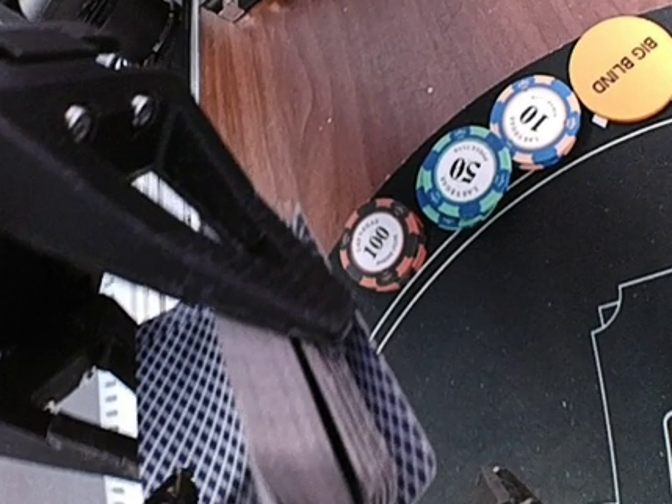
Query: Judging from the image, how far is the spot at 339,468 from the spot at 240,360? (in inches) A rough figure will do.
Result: 1
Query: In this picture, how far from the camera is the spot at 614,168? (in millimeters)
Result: 186
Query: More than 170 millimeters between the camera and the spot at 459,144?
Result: yes
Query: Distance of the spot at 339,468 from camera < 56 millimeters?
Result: no
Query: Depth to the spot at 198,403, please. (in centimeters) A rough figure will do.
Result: 11
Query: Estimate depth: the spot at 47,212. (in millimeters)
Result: 80
